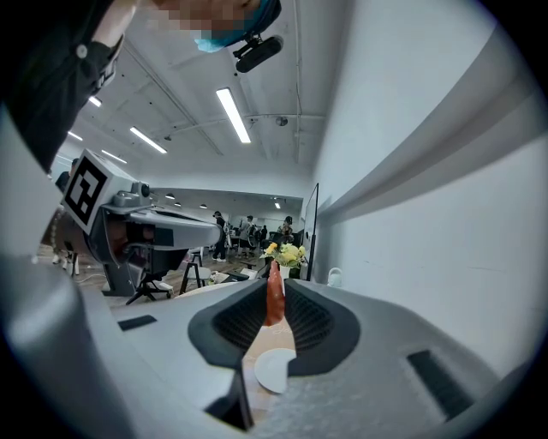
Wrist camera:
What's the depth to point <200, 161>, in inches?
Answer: 151.6 inches from the camera.
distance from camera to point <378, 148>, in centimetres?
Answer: I'd estimate 48.1 centimetres.
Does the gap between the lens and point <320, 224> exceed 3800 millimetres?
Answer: no
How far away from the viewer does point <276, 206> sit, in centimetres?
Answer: Its depth is about 468.0 centimetres.
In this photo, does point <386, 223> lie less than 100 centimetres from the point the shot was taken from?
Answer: yes
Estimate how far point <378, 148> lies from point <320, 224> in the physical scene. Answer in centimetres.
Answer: Roughly 202.9 centimetres in a straight line.
